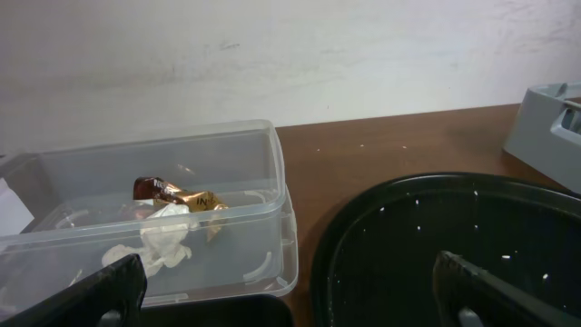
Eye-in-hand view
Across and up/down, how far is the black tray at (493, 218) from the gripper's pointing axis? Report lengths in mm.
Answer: 240 mm to the right / 138 mm down
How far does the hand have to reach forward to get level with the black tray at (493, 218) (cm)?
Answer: 21 cm
